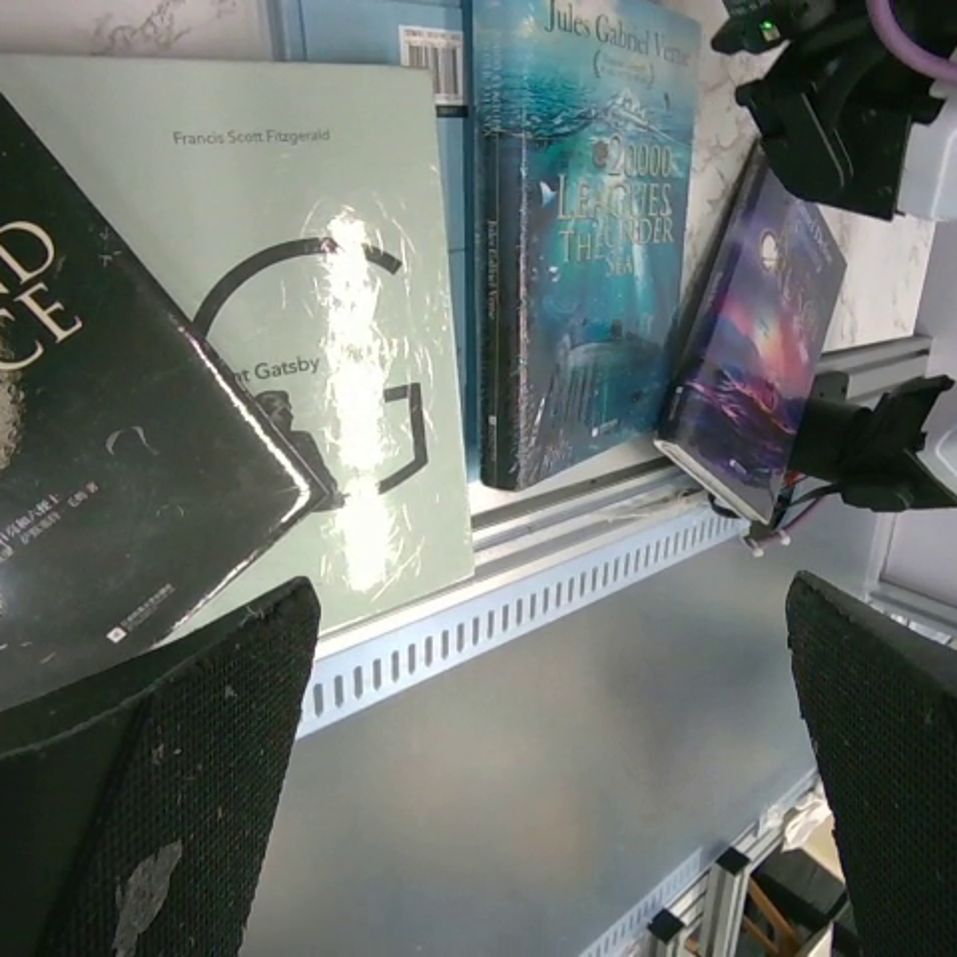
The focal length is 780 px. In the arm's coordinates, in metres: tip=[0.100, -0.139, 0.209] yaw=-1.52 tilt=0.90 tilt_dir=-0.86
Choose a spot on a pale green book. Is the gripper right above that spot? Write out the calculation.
Pale green book: at (335, 359)
Going straight down, the gripper lands at: (205, 411)
Gap right in the picture ≈ 0.055 m
Gap up in the picture ≈ 0.006 m
Picture right, in the arm's axes = (cos(yaw), sin(yaw)) = (cos(-1.52), sin(-1.52)) = (0.051, -0.999)
Picture up, in the arm's axes = (-sin(yaw), cos(yaw)) = (0.999, 0.051)
Move = gap right · picture right + gap up · picture up = 0.055 · (0.051, -0.999) + 0.006 · (0.999, 0.051) = (0.009, -0.055) m
Target = tip + move = (0.100, -0.139) + (0.009, -0.055) = (0.109, -0.194) m
Length of the move = √(0.009² + (-0.055)²) = 0.056 m
Lined up (within 0.02 m)? 0.056 ≥ 0.02, so no
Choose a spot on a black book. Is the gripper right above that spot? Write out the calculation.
Black book: at (26, 459)
Going straight down, the gripper lands at: (205, 411)
Gap right in the picture ≈ -0.051 m
Gap up in the picture ≈ -0.004 m
Picture right, in the arm's axes = (cos(yaw), sin(yaw)) = (cos(-1.52), sin(-1.52)) = (0.051, -0.999)
Picture up, in the arm's axes = (-sin(yaw), cos(yaw)) = (0.999, 0.051)
Move = gap right · picture right + gap up · picture up = -0.051 · (0.051, -0.999) + (-0.004) · (0.999, 0.051) = (-0.007, 0.051) m
Target = tip + move = (0.100, -0.139) + (-0.007, 0.051) = (0.093, -0.088) m
Length of the move = √((-0.007)² + 0.051²) = 0.051 m
Lined up (within 0.02 m)? 0.051 ≥ 0.02, so no
